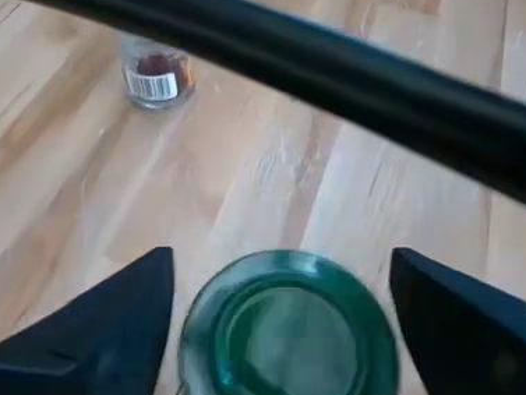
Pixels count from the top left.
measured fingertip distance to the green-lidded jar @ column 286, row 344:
1.0 inches
